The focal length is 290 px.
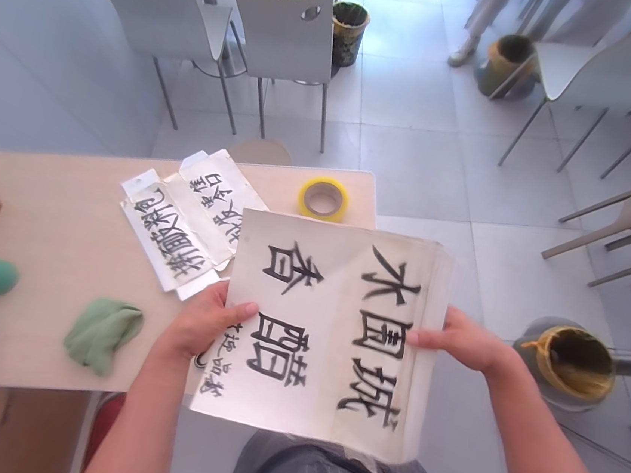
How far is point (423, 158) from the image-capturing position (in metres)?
1.740

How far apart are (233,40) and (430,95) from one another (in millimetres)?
1277

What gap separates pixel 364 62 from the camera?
1959 millimetres

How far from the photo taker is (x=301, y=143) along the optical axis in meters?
1.666

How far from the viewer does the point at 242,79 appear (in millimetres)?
1966

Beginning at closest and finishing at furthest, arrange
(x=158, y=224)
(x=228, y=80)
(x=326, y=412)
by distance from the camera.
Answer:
1. (x=326, y=412)
2. (x=158, y=224)
3. (x=228, y=80)

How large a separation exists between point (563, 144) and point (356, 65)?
1.348 meters

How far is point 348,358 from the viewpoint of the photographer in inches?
15.24

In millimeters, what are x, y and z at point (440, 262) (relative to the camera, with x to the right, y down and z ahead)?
(161, 34, 372)

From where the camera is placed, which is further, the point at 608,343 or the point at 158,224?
the point at 608,343

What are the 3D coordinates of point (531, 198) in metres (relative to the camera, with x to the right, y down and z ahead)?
(1.248, -0.219, 1.679)

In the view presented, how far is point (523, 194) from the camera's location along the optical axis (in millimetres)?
1683

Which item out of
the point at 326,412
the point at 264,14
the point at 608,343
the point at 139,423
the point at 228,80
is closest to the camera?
the point at 139,423

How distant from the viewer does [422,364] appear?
1.222 ft

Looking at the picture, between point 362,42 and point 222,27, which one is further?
point 362,42

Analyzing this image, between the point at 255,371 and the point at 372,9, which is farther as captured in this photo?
the point at 372,9

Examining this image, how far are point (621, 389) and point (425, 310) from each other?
1.642m

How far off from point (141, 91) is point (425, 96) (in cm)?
166.4

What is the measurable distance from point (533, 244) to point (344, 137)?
1234 mm

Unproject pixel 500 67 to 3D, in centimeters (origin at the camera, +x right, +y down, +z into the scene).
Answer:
(105.1, -95.7, 165.3)

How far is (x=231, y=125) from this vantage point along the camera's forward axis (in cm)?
168.9

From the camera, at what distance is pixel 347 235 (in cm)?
40.6

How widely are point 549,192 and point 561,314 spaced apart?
0.677 m
